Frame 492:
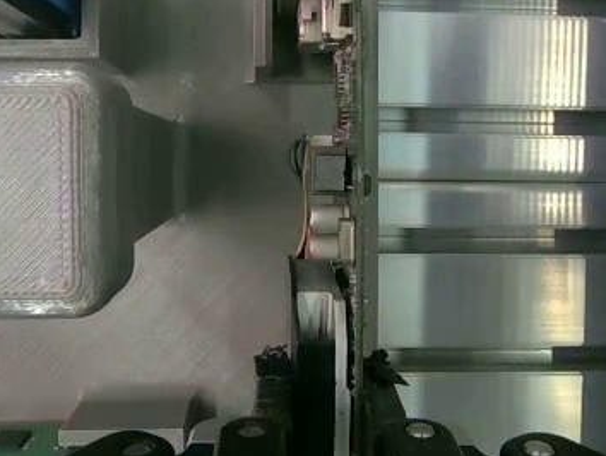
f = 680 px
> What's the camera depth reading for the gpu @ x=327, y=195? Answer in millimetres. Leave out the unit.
147
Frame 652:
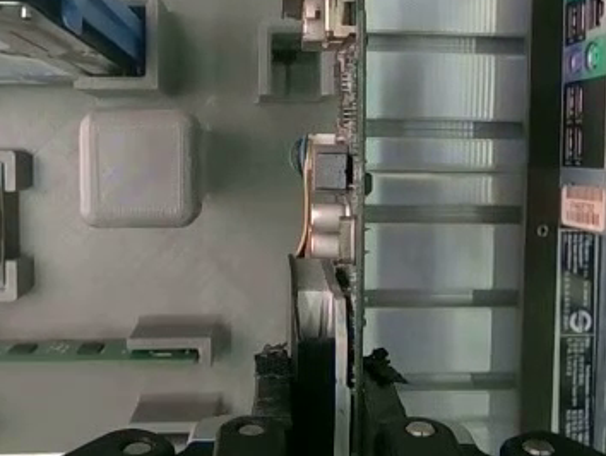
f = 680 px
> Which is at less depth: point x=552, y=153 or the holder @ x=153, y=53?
holder @ x=153, y=53
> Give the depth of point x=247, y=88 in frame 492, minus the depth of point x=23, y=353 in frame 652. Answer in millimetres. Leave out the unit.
-81
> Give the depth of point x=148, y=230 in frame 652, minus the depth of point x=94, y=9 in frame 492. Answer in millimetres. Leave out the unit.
139
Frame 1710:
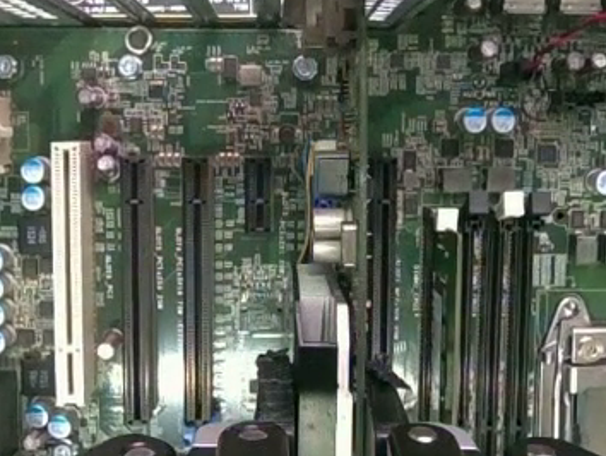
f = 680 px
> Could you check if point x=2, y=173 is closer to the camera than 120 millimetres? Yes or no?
no
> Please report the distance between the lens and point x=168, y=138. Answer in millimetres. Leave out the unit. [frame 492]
201
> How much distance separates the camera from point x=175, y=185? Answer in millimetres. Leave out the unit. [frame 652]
164
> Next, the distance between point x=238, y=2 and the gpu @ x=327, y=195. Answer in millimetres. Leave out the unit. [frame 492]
91
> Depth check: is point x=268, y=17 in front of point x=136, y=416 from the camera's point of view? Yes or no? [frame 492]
yes
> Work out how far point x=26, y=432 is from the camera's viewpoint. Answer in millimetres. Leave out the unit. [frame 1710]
233
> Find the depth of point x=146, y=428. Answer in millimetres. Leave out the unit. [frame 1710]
236
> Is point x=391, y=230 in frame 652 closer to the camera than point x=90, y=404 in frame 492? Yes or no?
no
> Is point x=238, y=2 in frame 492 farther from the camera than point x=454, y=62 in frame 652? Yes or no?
no
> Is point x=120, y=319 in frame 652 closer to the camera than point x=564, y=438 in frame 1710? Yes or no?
no
